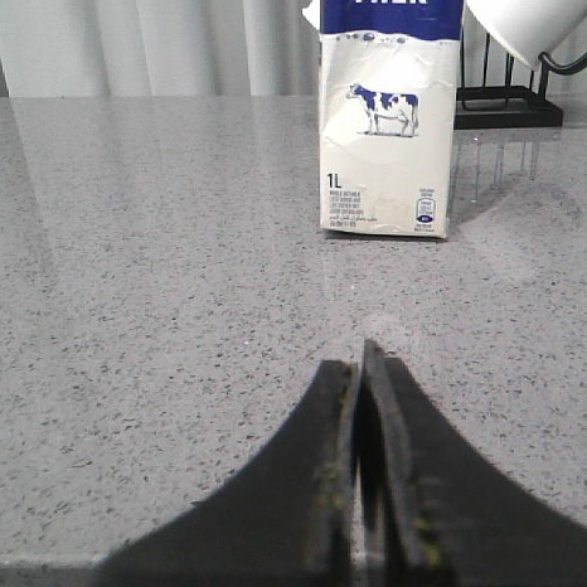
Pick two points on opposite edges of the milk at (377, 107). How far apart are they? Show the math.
Physical size ≈ 7.1 cm
Edge pixels: (320, 106), (453, 110)
Size in pixels = √((453 − 320)² + (110 − 106)²) = 133 px
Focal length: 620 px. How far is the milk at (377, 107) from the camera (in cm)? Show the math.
Depth = focal length × physical size ÷ size in pixels = 620 × 7.1 ÷ 133 = 33.1 cm
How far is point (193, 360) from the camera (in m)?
0.258
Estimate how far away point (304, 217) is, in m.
0.399
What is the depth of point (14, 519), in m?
0.186
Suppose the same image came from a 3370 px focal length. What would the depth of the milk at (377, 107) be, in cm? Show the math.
Depth = focal length × physical size ÷ size in pixels = 3370 × 7.1 ÷ 133 = 179.9 cm
